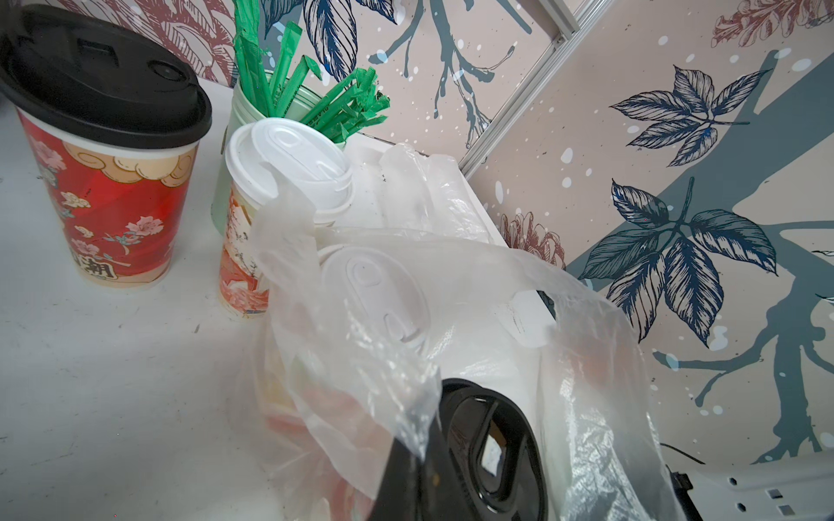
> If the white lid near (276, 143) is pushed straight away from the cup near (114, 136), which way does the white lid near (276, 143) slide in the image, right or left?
right
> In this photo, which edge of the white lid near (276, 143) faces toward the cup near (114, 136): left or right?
left
